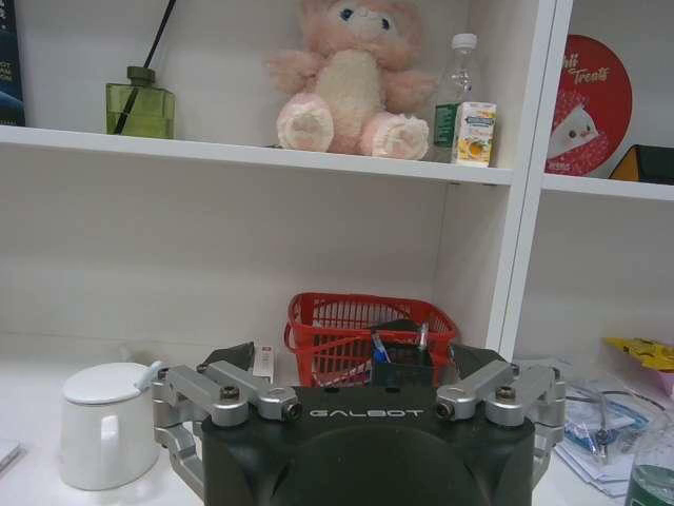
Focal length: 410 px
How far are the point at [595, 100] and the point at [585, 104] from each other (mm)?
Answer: 18 millimetres
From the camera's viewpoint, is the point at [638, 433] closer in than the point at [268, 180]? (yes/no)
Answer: yes
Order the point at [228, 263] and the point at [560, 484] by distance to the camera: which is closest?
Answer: the point at [560, 484]
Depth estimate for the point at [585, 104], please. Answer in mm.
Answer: 631 millimetres
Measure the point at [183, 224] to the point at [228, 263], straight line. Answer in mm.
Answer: 101 millimetres
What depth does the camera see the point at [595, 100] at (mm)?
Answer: 631 millimetres
